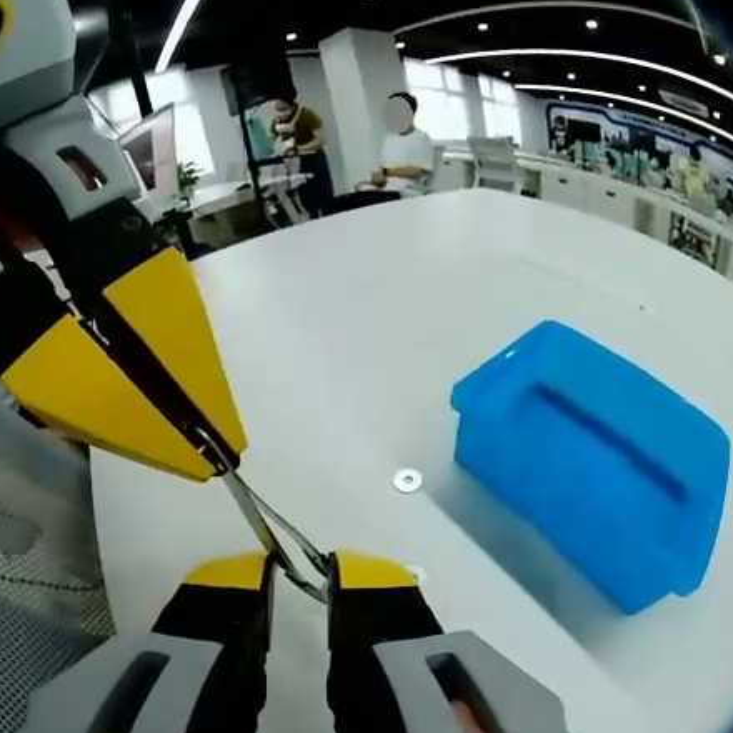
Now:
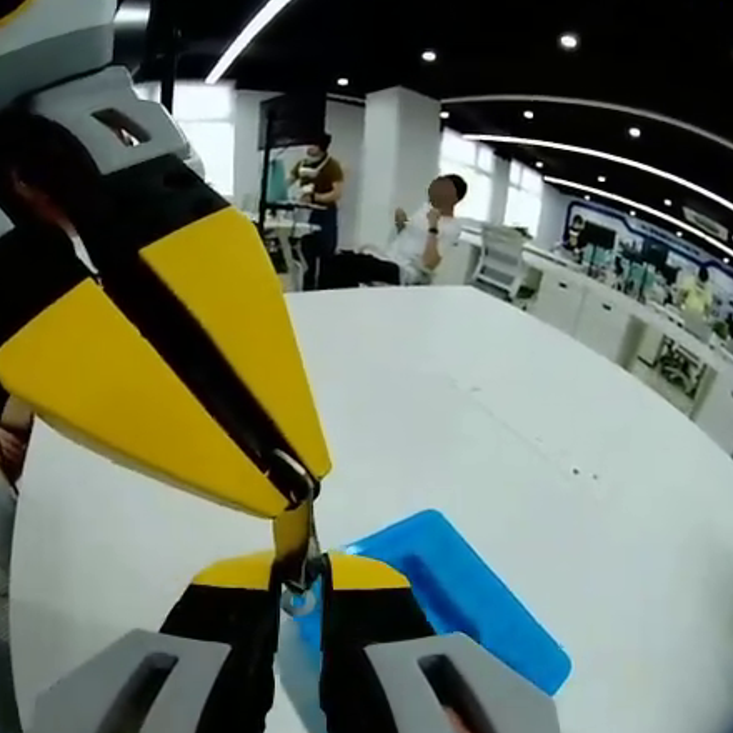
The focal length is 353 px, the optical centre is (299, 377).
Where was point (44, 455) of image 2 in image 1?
hidden
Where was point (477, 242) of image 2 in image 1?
[468, 158]
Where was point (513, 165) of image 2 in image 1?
[481, 80]
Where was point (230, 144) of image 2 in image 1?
[198, 123]
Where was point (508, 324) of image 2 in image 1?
[528, 209]
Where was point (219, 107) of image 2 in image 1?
[176, 91]
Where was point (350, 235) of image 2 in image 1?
[342, 177]
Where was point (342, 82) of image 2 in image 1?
[291, 37]
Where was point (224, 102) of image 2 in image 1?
[179, 85]
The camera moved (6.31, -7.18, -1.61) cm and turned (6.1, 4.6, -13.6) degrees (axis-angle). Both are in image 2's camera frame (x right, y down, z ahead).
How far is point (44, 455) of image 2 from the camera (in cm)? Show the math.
In image 1: hidden, so can't triangulate
Estimated depth ~ 31.0 cm
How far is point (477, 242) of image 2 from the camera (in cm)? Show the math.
In image 1: (468, 158)
Lens distortion: too large to triangulate
Estimated depth ~ 257.9 cm
